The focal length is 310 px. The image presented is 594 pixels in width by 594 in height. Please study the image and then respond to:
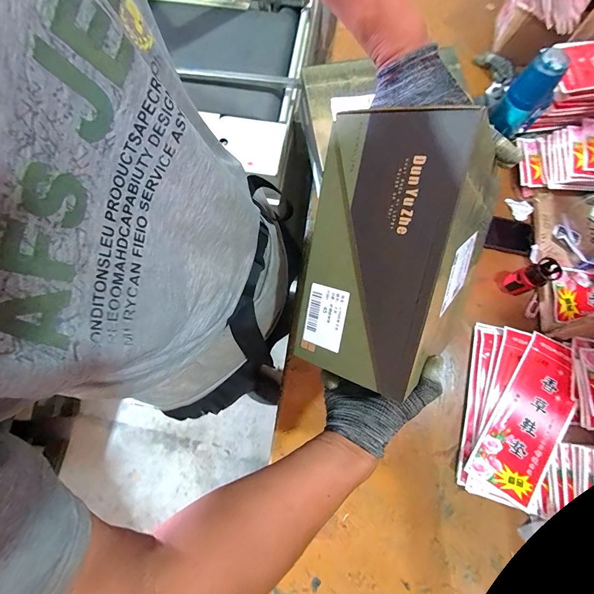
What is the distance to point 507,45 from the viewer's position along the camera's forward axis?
83.0cm

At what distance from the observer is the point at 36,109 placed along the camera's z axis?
0.156 m

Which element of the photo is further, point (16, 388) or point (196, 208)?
point (196, 208)

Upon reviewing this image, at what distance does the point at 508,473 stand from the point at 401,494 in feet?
0.613

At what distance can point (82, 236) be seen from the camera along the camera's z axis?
0.630 ft

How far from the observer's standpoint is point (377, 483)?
583mm

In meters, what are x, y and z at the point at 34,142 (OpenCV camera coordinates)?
(-0.132, -0.078, 0.157)

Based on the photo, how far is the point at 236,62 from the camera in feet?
3.012

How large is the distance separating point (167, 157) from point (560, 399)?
0.722 meters

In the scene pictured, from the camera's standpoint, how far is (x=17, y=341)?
0.516 ft

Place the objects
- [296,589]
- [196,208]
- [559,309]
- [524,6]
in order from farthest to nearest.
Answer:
[524,6] → [559,309] → [296,589] → [196,208]

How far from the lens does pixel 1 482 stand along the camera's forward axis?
15.2cm

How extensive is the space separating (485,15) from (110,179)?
1243 millimetres

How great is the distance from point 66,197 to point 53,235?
2.3 cm

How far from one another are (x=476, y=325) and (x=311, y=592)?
1.896 feet

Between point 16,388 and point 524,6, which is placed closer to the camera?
point 16,388

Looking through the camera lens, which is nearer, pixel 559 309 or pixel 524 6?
pixel 559 309

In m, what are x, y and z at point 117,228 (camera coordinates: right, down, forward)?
(-0.123, -0.047, 0.213)

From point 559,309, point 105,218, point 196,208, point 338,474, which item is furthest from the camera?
point 559,309

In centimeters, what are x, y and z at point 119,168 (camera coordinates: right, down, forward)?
(-11.8, -8.5, 20.7)

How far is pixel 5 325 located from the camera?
15.4 cm

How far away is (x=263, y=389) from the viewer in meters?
1.340

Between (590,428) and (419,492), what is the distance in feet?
1.037
